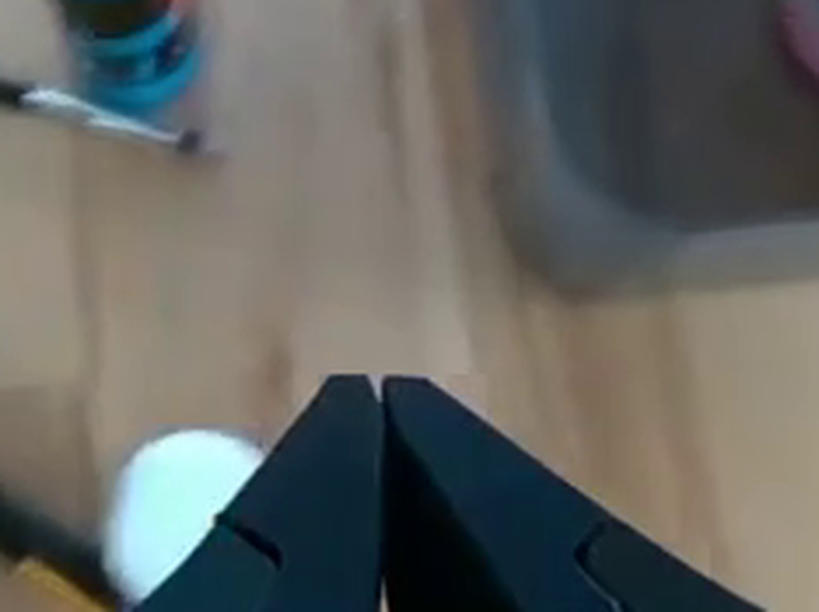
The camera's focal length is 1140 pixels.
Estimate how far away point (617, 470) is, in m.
0.27
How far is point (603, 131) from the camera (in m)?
0.29
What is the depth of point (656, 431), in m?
0.27
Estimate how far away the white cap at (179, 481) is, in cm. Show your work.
Real span ≈ 2.6 cm
Edge pixels: (107, 568), (221, 431)
Span in the image = √((221 − 107)² + (568 − 431)²) = 178 px
Depth = focal length × real span ÷ span in the image = 1140 × 2.6 ÷ 178 = 16.7 cm
